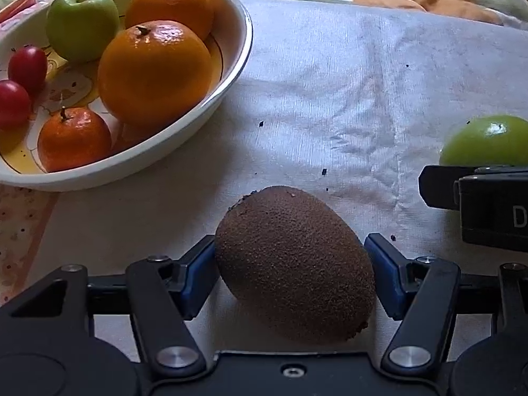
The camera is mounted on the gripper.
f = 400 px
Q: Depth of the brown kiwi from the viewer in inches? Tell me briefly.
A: The camera depth at the brown kiwi is 4.6 in.
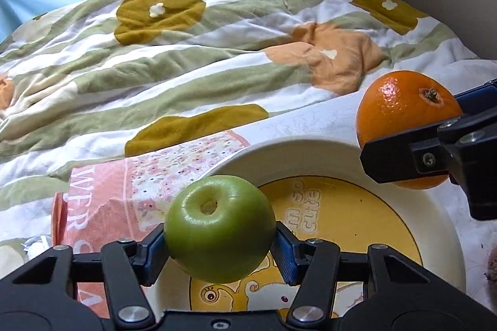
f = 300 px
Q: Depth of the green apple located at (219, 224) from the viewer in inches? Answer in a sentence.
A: The camera depth at the green apple located at (219, 224) is 4.5 in.
